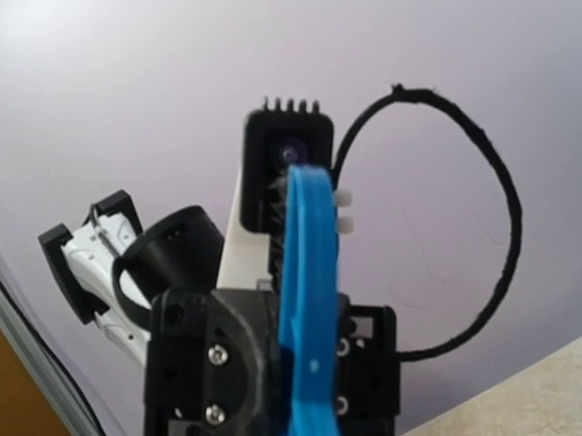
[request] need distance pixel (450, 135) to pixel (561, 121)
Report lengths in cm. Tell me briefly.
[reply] Straight-line distance, pixel (450, 135) to pixel (561, 121): 14.4 centimeters.
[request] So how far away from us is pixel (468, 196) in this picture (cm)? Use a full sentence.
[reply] The camera is separated from pixel (468, 196) by 69.3 centimeters.
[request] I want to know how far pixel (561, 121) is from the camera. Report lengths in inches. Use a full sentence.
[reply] The z-distance from the camera to pixel (561, 121) is 26.6 inches.
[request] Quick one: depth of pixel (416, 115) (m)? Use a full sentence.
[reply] In camera coordinates, pixel (416, 115) has a depth of 0.678 meters.
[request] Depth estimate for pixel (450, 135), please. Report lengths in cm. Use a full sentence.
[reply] Measured from the camera, pixel (450, 135) is 68.1 centimeters away.
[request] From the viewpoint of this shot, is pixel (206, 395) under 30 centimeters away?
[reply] yes
